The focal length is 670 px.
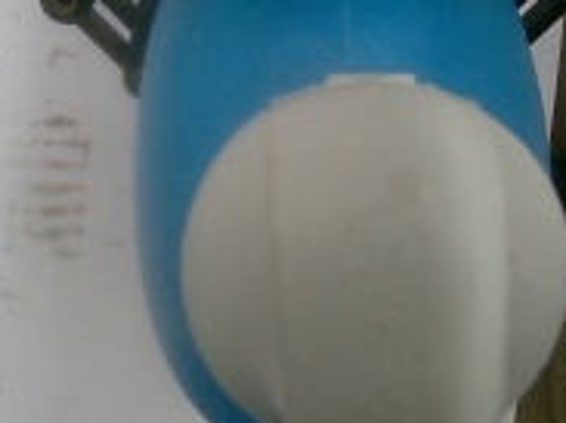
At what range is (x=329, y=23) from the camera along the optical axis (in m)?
0.075

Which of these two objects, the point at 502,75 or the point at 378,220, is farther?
the point at 502,75

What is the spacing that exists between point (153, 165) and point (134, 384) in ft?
0.929

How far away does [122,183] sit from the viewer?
1.078 feet

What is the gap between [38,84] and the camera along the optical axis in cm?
32.3

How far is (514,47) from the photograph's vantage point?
3.00 inches

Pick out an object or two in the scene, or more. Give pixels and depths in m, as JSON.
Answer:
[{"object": "cap", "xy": [378, 322], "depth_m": 0.049}]

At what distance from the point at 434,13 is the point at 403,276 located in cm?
3.3

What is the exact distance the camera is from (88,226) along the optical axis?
0.329 m

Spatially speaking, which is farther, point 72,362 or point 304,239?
point 72,362

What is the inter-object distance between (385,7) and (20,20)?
0.300 metres

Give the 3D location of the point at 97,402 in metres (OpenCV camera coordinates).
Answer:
(-0.095, 0.098, 0.336)

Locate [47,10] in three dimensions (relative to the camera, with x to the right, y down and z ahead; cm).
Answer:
(-4.2, -3.6, 11.6)

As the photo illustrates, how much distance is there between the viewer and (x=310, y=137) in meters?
0.052

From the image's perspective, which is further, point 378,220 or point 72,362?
point 72,362

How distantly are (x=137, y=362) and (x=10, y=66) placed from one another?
163 mm

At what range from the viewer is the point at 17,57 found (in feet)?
1.057

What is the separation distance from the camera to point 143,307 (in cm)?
33.4
